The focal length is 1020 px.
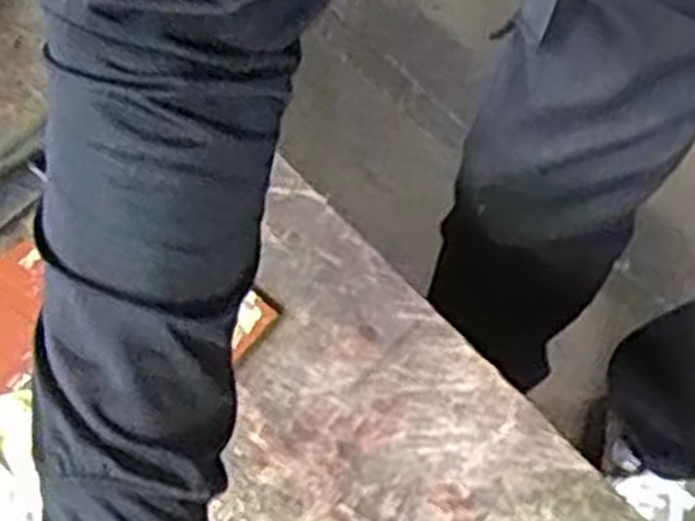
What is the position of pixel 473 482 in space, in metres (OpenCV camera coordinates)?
(0.076, 0.136, 0.615)

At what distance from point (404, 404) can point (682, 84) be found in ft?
0.94

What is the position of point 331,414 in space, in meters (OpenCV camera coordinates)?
(-0.011, 0.097, 0.628)

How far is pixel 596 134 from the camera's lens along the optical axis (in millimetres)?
739

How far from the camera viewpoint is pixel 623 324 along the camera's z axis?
1.22 m

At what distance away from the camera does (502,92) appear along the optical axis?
0.77m

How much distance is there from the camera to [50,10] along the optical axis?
0.34m

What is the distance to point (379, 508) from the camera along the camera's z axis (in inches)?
23.72

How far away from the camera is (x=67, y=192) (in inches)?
13.50

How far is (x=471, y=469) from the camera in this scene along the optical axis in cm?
61.9

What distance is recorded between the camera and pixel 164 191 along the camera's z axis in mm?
335

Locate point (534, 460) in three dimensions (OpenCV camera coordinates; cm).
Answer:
(11.3, 12.4, 62.5)

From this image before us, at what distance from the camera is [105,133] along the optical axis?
0.34 meters
